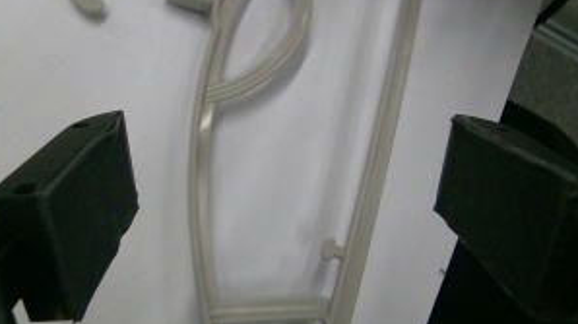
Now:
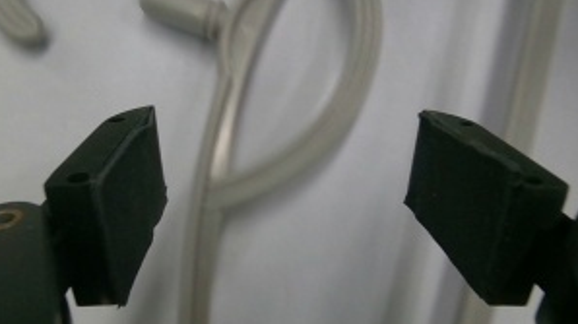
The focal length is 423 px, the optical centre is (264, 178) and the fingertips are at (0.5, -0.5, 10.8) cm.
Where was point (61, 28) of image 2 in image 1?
[114, 8]
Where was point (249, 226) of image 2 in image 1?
[240, 117]
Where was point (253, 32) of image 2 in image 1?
[233, 8]
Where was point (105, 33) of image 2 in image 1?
[141, 11]
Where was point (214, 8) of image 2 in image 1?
out of view
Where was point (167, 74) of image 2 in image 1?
[180, 35]
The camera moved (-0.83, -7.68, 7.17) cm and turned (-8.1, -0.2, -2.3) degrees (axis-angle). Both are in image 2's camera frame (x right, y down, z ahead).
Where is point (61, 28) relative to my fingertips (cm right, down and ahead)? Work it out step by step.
Match in image 1: (114, 8)
Lens distortion: small
Corrected for the turn = (114, 8) rotated by (8.1, 0.2, 2.3) degrees = (114, -72)
Shift in y = -72 - 28 = -100 px
Pixels from centre = -72 - 178 = -250 px
Depth = (focal length * move down - pixels from centre * move ahead) / shift = (423 * (-7.68) - (-250) * 7.17) / (-100) = (-3248.64 - (-1792.5)) / (-100) = -1456.14 / (-100) = 14.6 cm
Right of the camera ~ -7.1 cm
Down from the camera ~ -5.3 cm
Offset = (right, down, depth) - fingertips = (-7.1, -5.3, 14.6) - (0.5, -0.5, 10.8) = (-7.6, -4.8, 3.8) cm
Would the fingertips close on that exact spot? no
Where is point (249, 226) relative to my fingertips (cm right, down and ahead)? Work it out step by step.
Match in image 1: (240, 117)
Lens distortion: small
Corrected for the turn = (240, 117) rotated by (8.1, 0.2, 2.3) degrees = (245, 53)
Shift in y = 53 - 226 = -173 px
Pixels from centre = 53 - 178 = -125 px
Depth = (focal length * move down - pixels from centre * move ahead) / shift = (423 * (-7.68) - (-125) * 7.17) / (-173) = (-3248.64 - (-896.25)) / (-173) = -2352.39 / (-173) = 13.6 cm
Right of the camera = (x - centre x) * depth / focal length = (249 - 264) * 13.6 / 423 = -0.5 cm
Down from the camera = (y - centre y) * depth / focal length = (226 - 178) * 13.6 / 423 = 1.5 cm
Offset = (right, down, depth) - fingertips = (-0.5, 1.5, 13.6) - (0.5, -0.5, 10.8) = (-1.0, 2.0, 2.8) cm
Would the fingertips close on that exact spot? no
